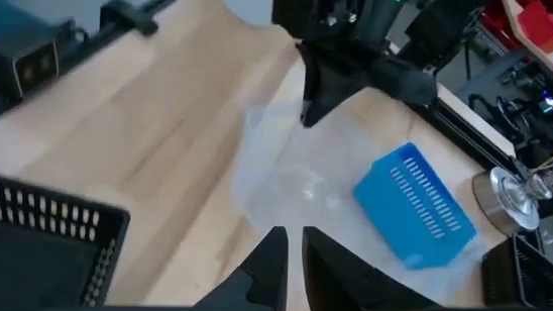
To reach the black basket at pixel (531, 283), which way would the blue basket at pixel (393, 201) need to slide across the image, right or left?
right
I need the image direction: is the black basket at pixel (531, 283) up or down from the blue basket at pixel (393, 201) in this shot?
down
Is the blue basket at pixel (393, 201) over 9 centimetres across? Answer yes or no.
Yes.
